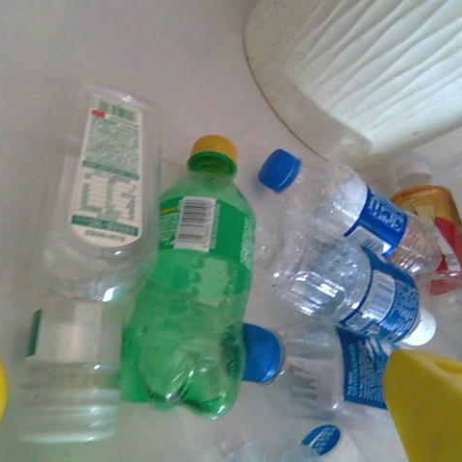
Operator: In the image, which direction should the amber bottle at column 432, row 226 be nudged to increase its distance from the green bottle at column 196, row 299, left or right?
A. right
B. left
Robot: A. right
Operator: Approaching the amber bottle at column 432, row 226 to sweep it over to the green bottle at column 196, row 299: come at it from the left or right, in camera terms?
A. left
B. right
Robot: B. right
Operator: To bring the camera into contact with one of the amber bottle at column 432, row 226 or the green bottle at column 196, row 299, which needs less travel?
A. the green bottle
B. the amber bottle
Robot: A. the green bottle
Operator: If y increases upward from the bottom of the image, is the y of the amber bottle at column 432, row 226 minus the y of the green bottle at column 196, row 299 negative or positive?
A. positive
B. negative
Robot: A. positive
